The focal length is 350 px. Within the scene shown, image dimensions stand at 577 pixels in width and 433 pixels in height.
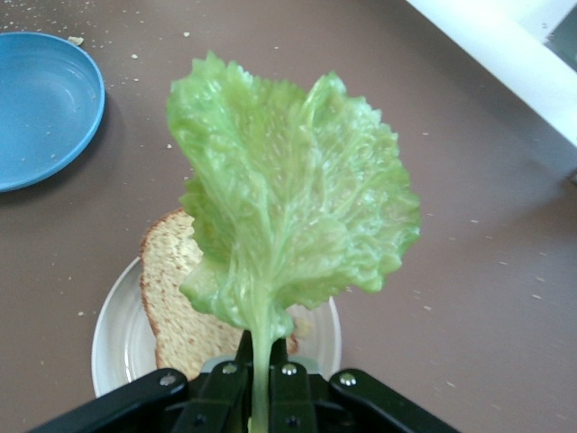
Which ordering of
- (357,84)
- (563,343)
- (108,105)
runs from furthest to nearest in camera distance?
(357,84), (108,105), (563,343)

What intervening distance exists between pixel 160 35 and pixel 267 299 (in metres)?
0.42

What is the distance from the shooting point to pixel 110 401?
100 mm

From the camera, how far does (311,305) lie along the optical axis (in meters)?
0.16

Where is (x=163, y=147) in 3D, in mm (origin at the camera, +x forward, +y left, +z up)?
(379, 139, 77)

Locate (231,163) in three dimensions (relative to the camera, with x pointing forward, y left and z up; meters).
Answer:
(0.146, 0.025, 0.023)

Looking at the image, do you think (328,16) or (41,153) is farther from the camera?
(328,16)

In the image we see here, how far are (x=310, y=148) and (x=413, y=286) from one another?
9.41 inches

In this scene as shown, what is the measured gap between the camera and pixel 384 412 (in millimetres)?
95

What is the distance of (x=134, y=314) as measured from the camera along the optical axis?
11.76 inches

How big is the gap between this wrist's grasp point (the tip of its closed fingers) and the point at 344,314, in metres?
0.17

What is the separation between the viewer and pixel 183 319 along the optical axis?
286 mm

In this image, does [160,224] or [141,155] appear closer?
[160,224]

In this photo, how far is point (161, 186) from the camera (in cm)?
36.2

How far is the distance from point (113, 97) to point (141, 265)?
0.23 metres

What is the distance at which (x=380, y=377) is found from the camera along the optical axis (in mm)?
305

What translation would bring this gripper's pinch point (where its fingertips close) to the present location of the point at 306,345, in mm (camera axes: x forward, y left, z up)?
(141, -25, -51)

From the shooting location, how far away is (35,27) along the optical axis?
1.419 ft

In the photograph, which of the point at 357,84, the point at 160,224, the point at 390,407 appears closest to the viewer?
the point at 390,407

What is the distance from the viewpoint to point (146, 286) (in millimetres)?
287

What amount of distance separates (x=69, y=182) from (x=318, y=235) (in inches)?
12.67

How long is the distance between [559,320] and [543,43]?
374mm

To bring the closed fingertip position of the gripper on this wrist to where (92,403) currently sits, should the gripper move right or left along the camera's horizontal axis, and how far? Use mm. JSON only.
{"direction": "left", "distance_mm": 46}

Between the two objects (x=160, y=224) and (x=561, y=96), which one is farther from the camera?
(x=561, y=96)

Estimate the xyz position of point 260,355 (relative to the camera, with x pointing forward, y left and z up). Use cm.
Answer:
(13.0, 1.2, -5.1)

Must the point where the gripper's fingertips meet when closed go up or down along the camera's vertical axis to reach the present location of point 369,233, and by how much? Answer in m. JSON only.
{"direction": "up", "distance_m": 0.053}

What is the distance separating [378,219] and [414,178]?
0.25 meters
